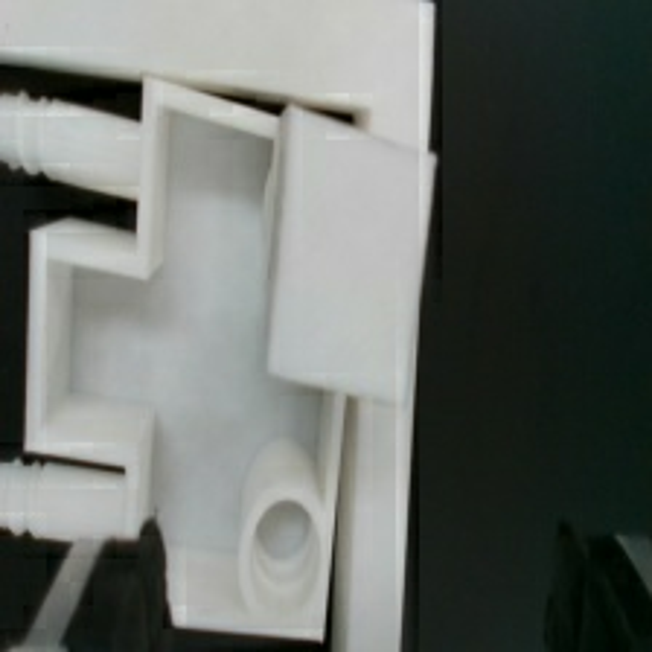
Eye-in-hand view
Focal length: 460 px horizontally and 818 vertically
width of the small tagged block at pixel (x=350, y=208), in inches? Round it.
That'd be about 1 inch.
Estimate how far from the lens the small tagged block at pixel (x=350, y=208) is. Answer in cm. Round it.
It's about 9 centimetres away.
